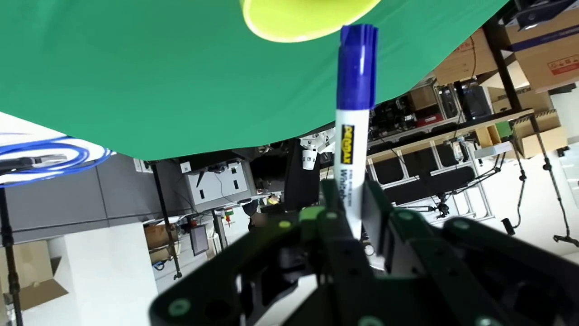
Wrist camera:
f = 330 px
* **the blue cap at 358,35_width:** 0.6 inches
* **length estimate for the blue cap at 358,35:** 1.4 inches
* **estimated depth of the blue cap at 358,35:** 5.6 inches
